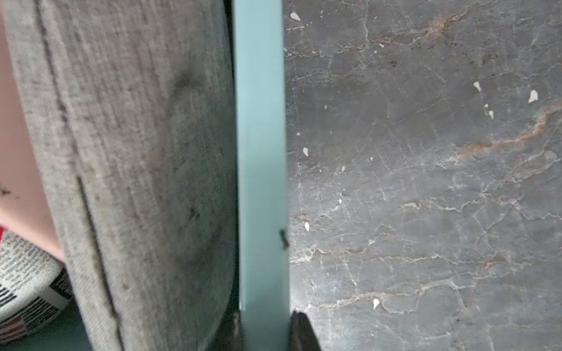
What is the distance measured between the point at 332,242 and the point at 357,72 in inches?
5.15

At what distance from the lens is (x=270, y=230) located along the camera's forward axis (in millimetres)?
83

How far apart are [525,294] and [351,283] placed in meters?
0.14

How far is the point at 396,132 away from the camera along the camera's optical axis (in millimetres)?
265

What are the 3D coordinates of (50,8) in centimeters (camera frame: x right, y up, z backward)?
(-4.8, 3.2, -6.2)

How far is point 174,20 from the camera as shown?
0.08 metres

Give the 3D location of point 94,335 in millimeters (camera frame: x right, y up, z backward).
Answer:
(-51, -40, -89)

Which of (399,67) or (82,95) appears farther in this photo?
(399,67)

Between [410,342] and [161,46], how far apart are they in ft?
0.93

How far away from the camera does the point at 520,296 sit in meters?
0.28

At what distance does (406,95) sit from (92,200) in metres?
0.25

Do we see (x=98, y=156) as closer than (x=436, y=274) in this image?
Yes

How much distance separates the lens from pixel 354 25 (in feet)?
0.85

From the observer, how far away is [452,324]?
27.7 cm

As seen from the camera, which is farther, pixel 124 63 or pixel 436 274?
pixel 436 274

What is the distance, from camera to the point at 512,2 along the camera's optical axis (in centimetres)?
26.6

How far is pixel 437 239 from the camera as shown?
272 millimetres

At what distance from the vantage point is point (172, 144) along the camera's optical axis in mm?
87

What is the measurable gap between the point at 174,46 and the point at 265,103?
29 millimetres

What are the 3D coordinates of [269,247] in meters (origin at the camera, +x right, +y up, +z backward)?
(-0.003, -0.017, -0.084)

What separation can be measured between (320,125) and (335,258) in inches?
3.97
